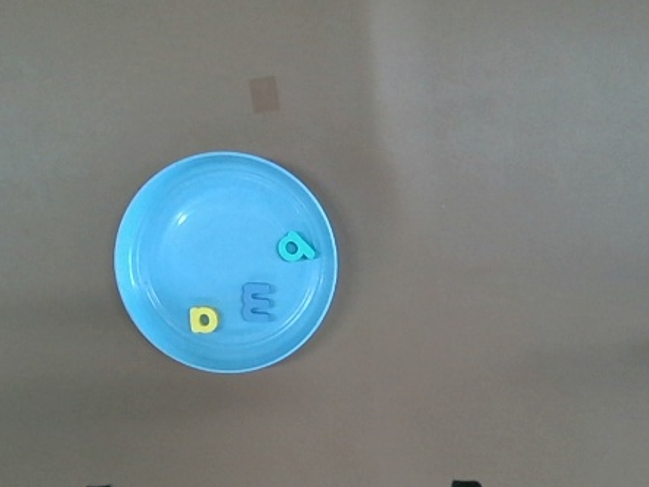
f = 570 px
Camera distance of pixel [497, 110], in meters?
Depth: 0.514 meters.
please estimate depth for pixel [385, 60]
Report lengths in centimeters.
51.1 centimeters from the camera.
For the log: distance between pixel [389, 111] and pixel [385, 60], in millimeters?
That's roughly 44 millimeters.
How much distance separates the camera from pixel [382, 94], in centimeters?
Pixel [382, 94] sits about 51.3 centimeters away.
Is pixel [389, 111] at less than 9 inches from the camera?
no
